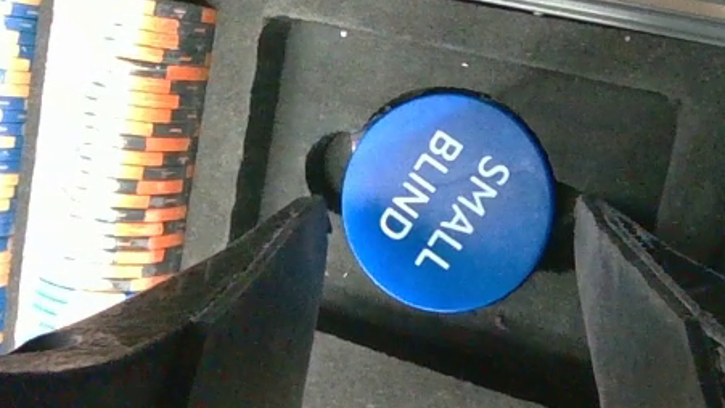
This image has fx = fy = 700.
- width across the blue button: 5 cm
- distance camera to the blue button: 15 cm
